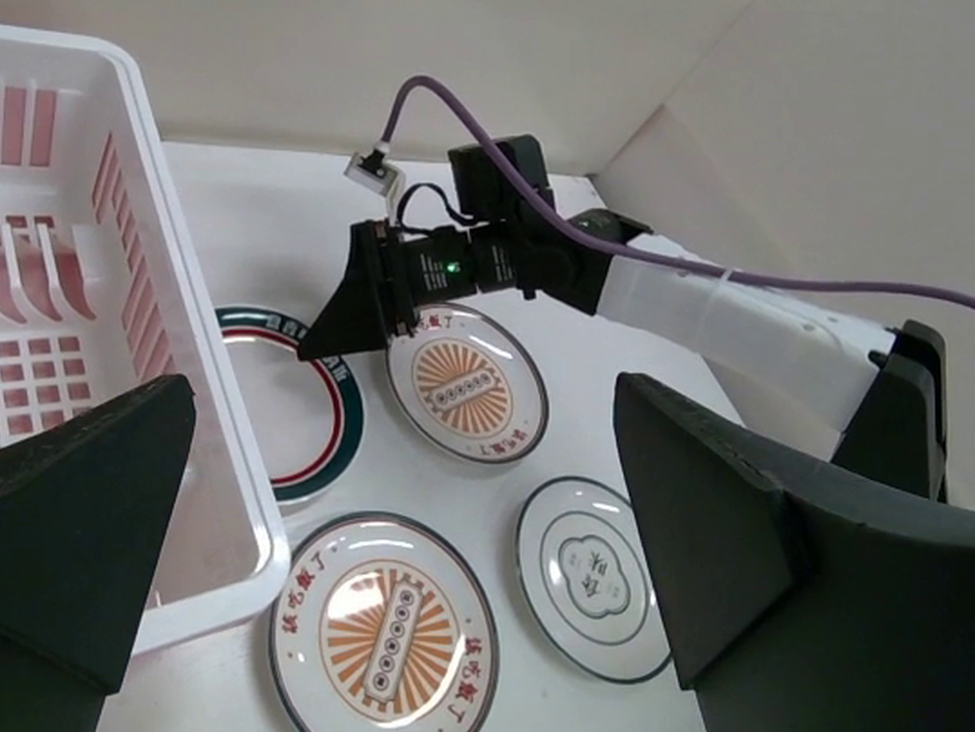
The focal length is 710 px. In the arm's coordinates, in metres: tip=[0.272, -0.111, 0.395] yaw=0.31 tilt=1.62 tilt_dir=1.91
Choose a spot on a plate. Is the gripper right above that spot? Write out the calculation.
Plate: at (381, 640)
Going straight down, the gripper lands: below the image
Gap right in the image ≈ 0.162 m
Gap up in the image ≈ 0.077 m
Image right, in the arm's axes = (cos(yaw), sin(yaw)) = (cos(0.31), sin(0.31)) = (0.952, 0.305)
Image up, in the arm's axes = (-sin(yaw), cos(yaw)) = (-0.305, 0.952)
Move = gap right * image right + gap up * image up = 0.162 * (0.952, 0.305) + 0.077 * (-0.305, 0.952) = (0.131, 0.123) m
New position = tip + move = (0.272, -0.111) + (0.131, 0.123) = (0.403, 0.012) m
Length of the move = sqrt(0.131^2 + 0.123^2) = 0.180 m
Lined up (within 0.02 m)? 0.180 >= 0.02, so no
